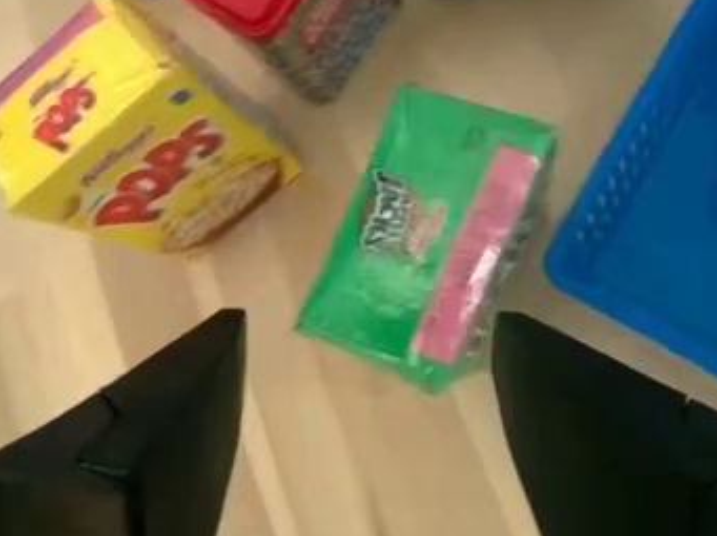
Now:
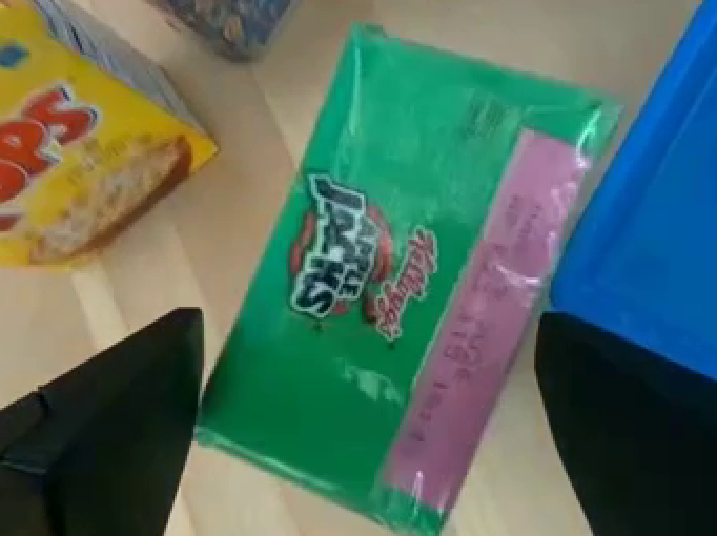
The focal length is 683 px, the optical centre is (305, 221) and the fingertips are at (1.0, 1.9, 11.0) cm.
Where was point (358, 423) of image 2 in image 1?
[397, 313]
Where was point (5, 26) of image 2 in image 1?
[180, 77]
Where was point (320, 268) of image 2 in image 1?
[378, 222]
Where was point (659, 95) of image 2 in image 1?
[620, 127]
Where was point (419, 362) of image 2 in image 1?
[433, 278]
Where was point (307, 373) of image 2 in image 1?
[368, 284]
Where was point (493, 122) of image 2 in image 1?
[481, 139]
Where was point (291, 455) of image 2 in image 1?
[357, 336]
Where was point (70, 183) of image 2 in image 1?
[199, 188]
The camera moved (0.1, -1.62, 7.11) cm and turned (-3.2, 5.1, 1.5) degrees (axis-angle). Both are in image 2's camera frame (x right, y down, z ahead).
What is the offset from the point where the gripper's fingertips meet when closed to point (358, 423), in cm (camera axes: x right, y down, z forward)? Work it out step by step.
In image 1: (397, 313)
Lens distortion: small
Without the rotation = (397, 313) rotated by (3.2, -5.1, -1.5) degrees = (337, 272)
Disparity in y = 272 - 423 = -151 px
Pixels from centre = 272 - 221 = 51 px
Depth = (focal length * move down - pixels from centre * move ahead) / disparity = (683 * (-1.62) - 51 * 7.11) / (-151) = (-1106.46 - 362.61) / (-151) = -1469.07 / (-151) = 9.7 cm
Right of the camera = (x - centre x) * depth / focal length = (358 - 305) * 9.7 / 683 = 0.8 cm
Down from the camera = (y - centre y) * depth / focal length = (423 - 221) * 9.7 / 683 = 2.9 cm
From the fingertips = (right, down, depth) - fingertips = (0.8, 2.9, 9.7) - (1.0, 1.9, 11.0) = (-0.2, 1.0, -1.3) cm
Would the fingertips close on that exact spot? yes
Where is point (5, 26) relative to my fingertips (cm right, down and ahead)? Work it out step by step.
In image 1: (180, 77)
Lens distortion: small
Without the rotation = (180, 77) rotated by (3.2, -5.1, -1.5) degrees = (109, 37)
Disparity in x = 109 - 5 = 104 px
Pixels from centre = 109 - 305 = -196 px
Depth = (focal length * move right - pixels from centre * move ahead) / disparity = (683 * 0.1 - (-196) * 7.11) / 104 = (68.3 - (-1393.56)) / 104 = 1461.86 / 104 = 14.1 cm
Right of the camera = (x - centre x) * depth / focal length = (5 - 305) * 14.1 / 683 = -6.2 cm
Down from the camera = (y - centre y) * depth / focal length = (26 - 221) * 14.1 / 683 = -4.0 cm
From the fingertips = (right, down, depth) - fingertips = (-6.2, -4.0, 14.1) - (1.0, 1.9, 11.0) = (-7.2, -5.9, 3.1) cm
Would the fingertips close on that exact spot? no
